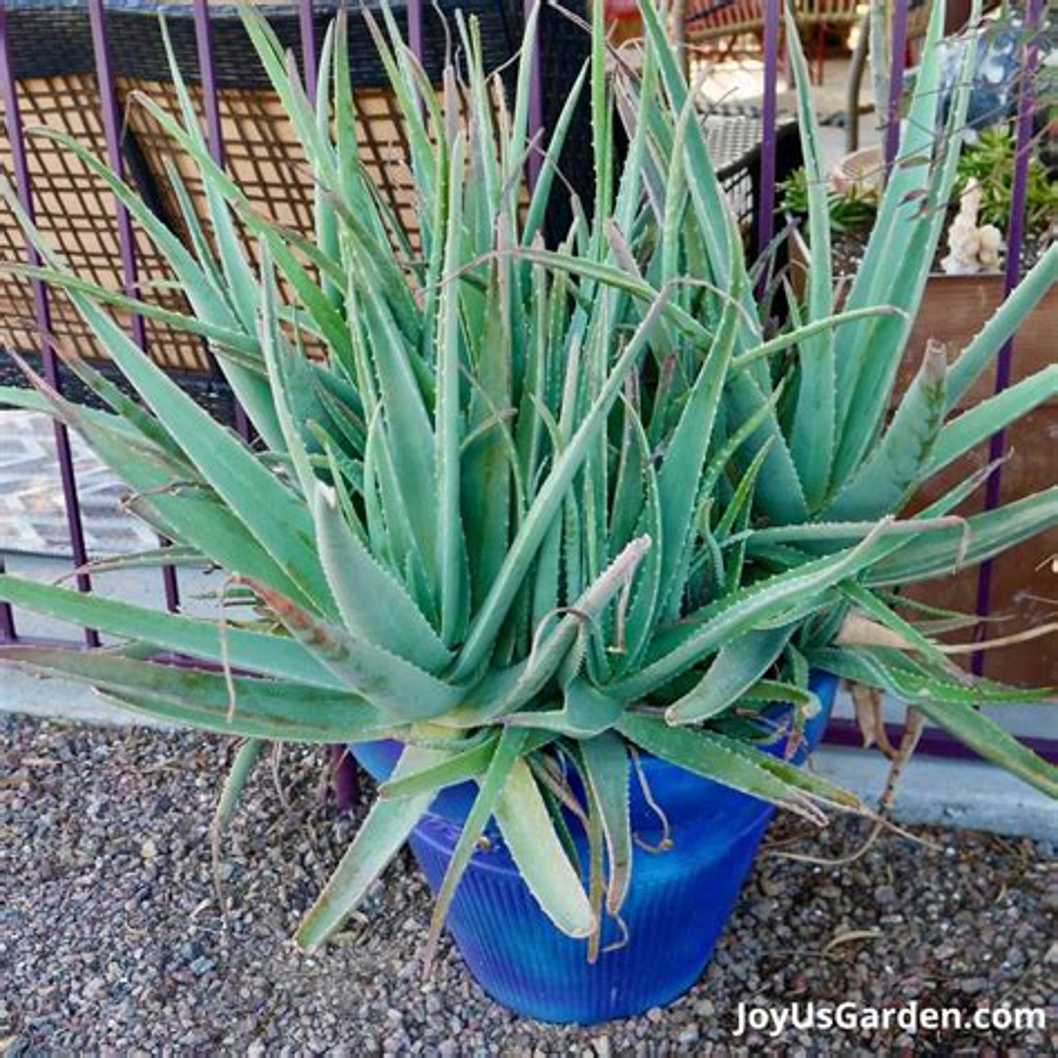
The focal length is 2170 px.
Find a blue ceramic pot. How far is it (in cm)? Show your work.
Location: (648, 914)
Edges: (451, 931), (755, 851)
Size in pixels = √((755 − 451)² + (931 − 851)²) = 314 px
Actual size ≈ 28.7 cm
Distance = focal length × actual size ÷ size in pixels = 2170 × 28.7 ÷ 314 = 198.3 cm
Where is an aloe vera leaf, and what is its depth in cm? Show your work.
Location: (449, 420)
Edges: (449, 643), (458, 135)
Size in pixels = √((458 − 449)² + (643 − 135)²) = 508 px
Actual size ≈ 40.5 cm
Distance = focal length × actual size ÷ size in pixels = 2170 × 40.5 ÷ 508 = 173.0 cm
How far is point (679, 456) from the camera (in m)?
1.77
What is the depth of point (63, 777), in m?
2.52
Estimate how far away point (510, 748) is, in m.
1.75
